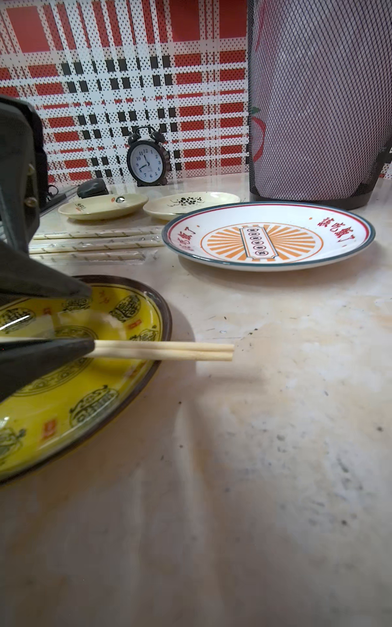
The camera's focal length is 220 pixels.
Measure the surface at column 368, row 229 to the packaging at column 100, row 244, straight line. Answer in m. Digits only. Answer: 0.286
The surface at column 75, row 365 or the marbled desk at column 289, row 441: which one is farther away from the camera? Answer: surface at column 75, row 365
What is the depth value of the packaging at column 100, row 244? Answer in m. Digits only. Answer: 0.290
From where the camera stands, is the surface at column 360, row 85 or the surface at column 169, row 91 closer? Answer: surface at column 360, row 85
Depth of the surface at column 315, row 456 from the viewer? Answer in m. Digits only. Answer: 0.093
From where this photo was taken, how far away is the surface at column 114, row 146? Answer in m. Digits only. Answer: 0.707
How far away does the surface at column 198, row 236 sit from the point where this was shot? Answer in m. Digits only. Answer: 0.278
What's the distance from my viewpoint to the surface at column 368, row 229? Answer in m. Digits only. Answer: 0.212
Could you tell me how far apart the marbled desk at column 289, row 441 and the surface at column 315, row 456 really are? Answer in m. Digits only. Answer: 0.010
